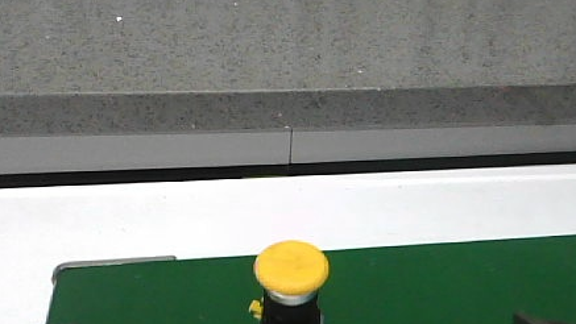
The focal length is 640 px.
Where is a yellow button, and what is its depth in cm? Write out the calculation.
Position in the image: (290, 268)
Edges: (255, 268), (328, 268)
Size in the image = 328 - 255 = 73 px
Real size: about 3.7 cm
Distance from the camera = focal length * real size / size in the image = 640 * 3.7 / 73 = 32.4 cm
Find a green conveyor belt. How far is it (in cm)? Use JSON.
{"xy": [417, 314], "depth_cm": 40.4}
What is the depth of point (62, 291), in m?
0.410
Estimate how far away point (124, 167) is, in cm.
60.9
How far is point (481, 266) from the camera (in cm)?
43.7
